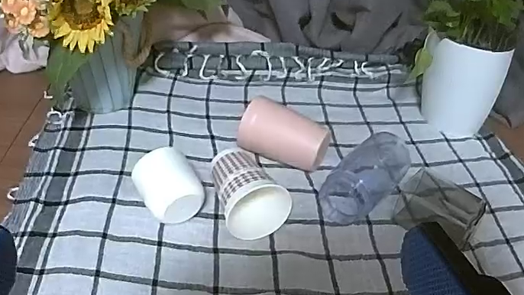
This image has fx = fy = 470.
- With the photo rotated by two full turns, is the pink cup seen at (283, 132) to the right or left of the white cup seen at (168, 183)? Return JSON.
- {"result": "right"}
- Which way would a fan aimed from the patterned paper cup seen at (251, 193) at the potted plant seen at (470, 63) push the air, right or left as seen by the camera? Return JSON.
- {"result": "right"}
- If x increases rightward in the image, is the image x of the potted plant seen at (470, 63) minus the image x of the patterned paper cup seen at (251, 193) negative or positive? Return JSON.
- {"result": "positive"}
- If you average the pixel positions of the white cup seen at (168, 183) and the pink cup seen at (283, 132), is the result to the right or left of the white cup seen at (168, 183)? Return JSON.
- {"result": "right"}
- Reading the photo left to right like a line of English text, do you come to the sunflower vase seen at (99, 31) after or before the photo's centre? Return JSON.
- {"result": "before"}
